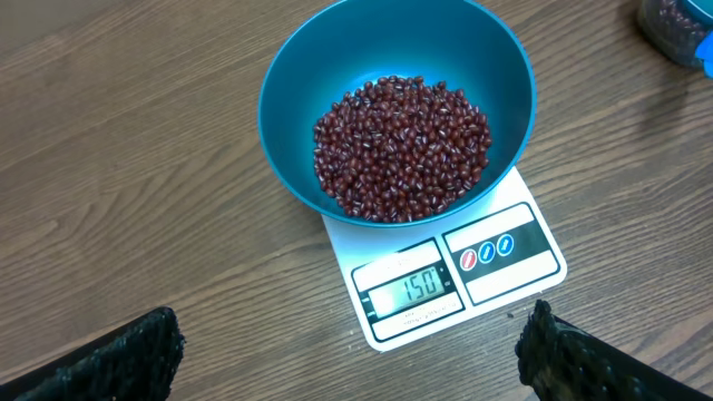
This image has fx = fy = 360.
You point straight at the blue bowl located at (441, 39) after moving 2.4 inches right and 2.5 inches up.
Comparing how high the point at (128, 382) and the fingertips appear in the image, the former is lower.
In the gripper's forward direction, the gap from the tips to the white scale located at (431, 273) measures 5.7 inches.
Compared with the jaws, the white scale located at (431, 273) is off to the right.
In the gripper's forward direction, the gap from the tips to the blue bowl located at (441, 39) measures 8.6 inches.
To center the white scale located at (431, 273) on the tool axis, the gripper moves 2.1 inches right and 3.6 inches down.
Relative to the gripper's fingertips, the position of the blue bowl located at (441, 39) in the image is higher.
